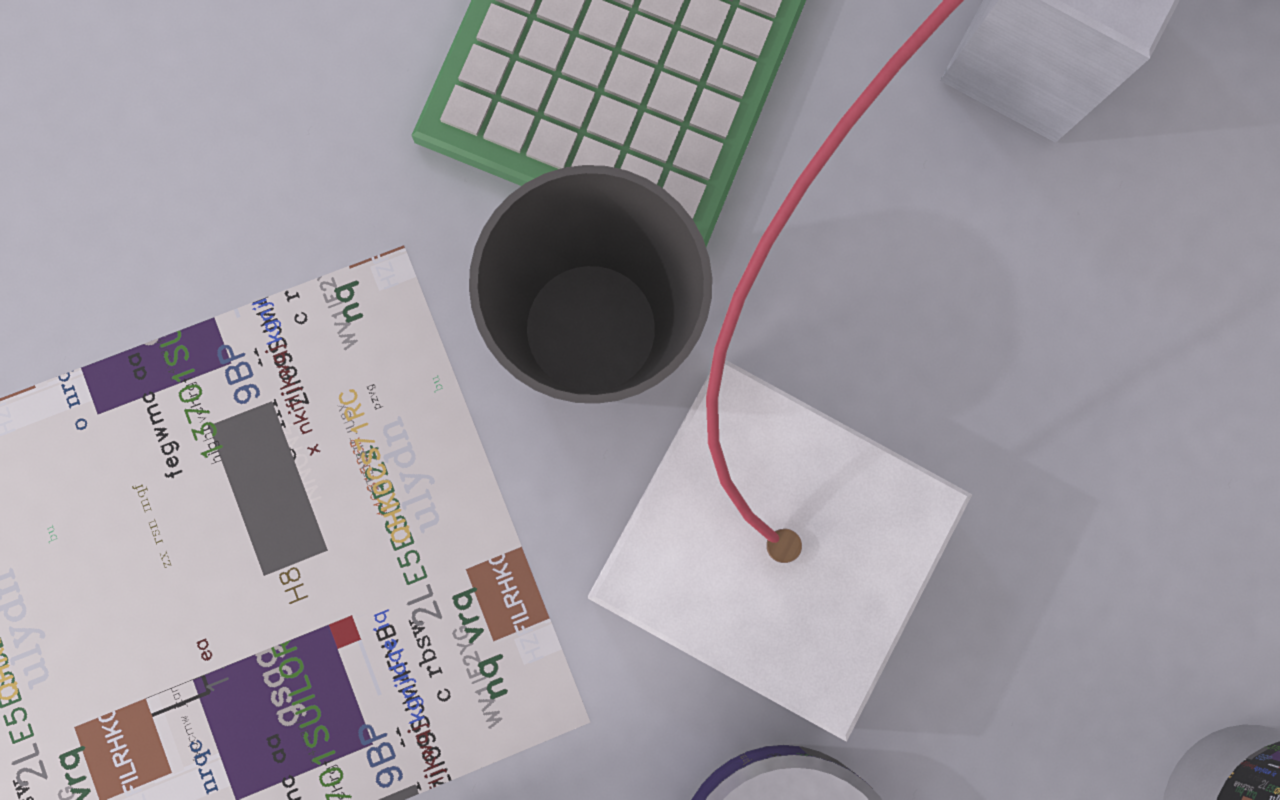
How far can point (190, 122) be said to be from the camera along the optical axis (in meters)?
0.531

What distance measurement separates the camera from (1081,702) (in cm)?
51.5

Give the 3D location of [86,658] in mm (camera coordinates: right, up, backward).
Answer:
(-220, -103, -502)

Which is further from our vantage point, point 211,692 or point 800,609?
point 211,692

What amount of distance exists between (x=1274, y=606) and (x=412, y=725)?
1.168 ft

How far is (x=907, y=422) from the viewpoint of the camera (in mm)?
527

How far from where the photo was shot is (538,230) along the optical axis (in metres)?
0.473

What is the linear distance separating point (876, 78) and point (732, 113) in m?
0.164

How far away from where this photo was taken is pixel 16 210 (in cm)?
52.3

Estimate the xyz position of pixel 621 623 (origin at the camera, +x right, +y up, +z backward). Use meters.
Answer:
(-0.007, -0.090, -0.512)

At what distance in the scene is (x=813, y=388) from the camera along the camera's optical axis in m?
0.527

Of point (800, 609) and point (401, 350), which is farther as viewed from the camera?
point (401, 350)

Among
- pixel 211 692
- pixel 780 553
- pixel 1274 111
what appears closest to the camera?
pixel 780 553

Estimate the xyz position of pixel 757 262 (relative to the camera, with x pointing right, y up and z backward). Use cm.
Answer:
(3.6, 4.2, -38.9)

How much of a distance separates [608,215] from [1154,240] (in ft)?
0.791

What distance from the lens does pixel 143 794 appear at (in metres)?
0.496

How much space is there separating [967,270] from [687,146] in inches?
5.11

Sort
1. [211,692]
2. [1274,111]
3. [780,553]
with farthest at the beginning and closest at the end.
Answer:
[1274,111]
[211,692]
[780,553]

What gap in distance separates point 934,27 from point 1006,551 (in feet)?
0.801

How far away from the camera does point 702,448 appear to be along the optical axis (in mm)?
477

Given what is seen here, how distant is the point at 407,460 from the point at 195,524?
0.088 m

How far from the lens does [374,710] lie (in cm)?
50.4

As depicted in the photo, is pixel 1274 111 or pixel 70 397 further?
pixel 1274 111
